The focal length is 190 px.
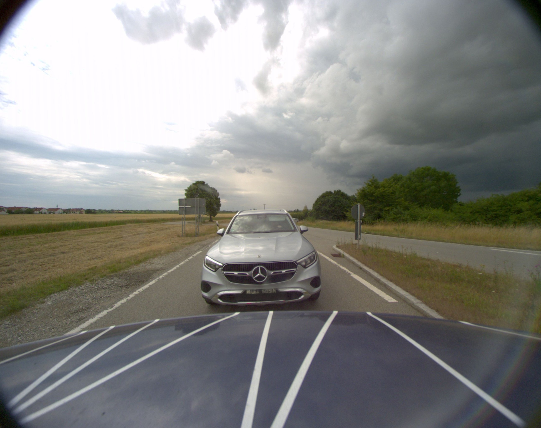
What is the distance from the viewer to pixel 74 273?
19.1ft

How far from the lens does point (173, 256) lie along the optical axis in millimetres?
7815

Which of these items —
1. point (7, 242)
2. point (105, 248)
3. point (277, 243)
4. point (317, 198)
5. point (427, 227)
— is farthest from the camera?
point (317, 198)

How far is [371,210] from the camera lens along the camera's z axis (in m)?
24.4

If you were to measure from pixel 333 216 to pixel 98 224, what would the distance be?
127 feet

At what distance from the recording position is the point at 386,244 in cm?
1013

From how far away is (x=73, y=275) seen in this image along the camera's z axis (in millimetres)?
5571

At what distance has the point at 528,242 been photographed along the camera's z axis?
9.54 meters

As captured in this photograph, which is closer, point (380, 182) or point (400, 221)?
point (400, 221)

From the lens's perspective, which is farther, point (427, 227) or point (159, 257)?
point (427, 227)

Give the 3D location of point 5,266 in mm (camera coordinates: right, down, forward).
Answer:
(-9379, 1772, 6686)

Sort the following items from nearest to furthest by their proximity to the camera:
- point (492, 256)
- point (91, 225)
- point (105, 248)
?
point (492, 256)
point (105, 248)
point (91, 225)

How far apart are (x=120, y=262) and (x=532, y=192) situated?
1204 inches

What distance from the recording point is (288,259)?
9.26 ft

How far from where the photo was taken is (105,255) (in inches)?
340

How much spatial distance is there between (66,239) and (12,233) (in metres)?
5.91

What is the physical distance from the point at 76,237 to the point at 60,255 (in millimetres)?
8493

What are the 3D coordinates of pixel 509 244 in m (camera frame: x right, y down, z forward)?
(12.48, 1.48, 9.96)

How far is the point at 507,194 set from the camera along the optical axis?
1761 cm

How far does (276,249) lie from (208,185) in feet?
126

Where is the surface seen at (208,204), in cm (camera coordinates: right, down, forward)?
(-1259, -240, 3798)

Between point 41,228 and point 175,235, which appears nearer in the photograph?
point 175,235

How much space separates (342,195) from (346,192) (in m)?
1.48
